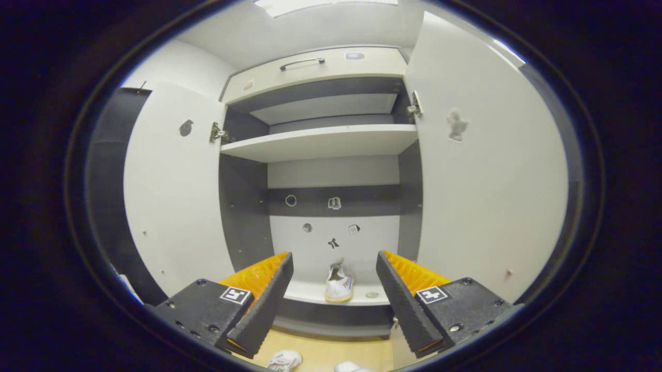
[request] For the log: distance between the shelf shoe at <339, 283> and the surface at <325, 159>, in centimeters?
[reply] 44.3 centimeters
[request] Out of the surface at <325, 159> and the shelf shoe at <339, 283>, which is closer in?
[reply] The shelf shoe at <339, 283>
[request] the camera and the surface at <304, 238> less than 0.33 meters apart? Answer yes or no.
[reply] No
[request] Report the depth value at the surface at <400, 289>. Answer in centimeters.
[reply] 8.2 centimeters
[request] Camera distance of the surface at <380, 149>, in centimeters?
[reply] 44.2 centimeters
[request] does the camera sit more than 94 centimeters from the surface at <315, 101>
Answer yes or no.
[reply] No
